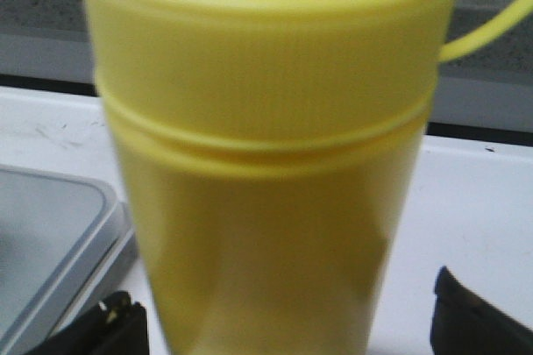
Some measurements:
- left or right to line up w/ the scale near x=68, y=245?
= left
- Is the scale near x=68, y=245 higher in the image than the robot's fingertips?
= yes
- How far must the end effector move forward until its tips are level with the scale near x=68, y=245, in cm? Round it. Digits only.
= 8
